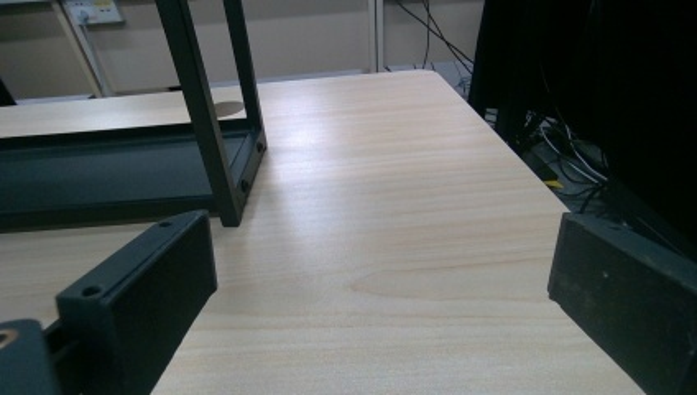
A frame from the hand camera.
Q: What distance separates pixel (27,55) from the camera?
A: 117.9 centimetres
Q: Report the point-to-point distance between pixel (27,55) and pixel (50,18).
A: 15.9 centimetres
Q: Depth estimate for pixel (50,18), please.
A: 112.9 centimetres
